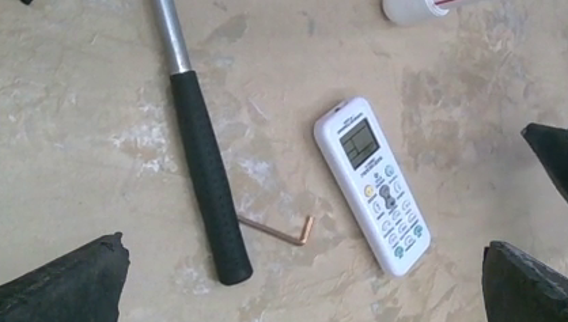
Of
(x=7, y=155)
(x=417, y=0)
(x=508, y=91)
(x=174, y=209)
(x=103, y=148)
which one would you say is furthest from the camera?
(x=508, y=91)

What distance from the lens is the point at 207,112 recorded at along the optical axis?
341mm

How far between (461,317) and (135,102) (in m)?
0.332

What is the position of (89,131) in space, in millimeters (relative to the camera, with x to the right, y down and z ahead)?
(-101, -16, 316)

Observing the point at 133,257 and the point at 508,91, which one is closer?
the point at 133,257

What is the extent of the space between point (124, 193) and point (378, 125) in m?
0.180

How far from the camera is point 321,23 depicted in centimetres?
41.0

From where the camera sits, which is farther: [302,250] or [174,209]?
[302,250]

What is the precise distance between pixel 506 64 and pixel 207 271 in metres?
0.359

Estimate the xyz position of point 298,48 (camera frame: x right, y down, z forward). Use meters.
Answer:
(0.010, -0.077, 0.397)

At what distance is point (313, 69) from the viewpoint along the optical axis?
40.4 cm

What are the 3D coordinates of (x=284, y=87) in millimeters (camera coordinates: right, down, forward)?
(1, -49, 390)

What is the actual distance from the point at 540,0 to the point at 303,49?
0.325 metres

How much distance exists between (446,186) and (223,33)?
0.771 ft

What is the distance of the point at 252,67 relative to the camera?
0.375 meters

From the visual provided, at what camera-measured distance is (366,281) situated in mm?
429

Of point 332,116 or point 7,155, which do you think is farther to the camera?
point 332,116

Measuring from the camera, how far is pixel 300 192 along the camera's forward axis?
396 millimetres

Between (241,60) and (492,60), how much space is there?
275 millimetres

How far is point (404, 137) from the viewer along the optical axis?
17.95 inches

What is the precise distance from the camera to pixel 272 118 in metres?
0.383

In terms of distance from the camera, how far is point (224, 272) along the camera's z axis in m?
0.347

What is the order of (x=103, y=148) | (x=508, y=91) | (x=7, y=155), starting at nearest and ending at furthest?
1. (x=7, y=155)
2. (x=103, y=148)
3. (x=508, y=91)
